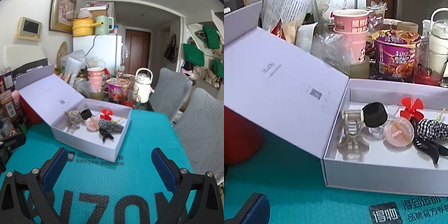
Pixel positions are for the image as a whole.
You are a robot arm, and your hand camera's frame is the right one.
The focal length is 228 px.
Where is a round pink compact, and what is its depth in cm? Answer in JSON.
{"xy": [398, 133], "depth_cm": 37.9}
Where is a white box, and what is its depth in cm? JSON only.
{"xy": [405, 176], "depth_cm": 28.8}
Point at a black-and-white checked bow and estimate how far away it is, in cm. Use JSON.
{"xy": [436, 131], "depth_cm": 36.6}
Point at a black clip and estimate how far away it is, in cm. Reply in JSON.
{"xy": [433, 149], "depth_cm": 35.4}
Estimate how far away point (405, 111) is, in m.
0.422
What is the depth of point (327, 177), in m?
0.309
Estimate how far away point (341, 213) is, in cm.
28.7
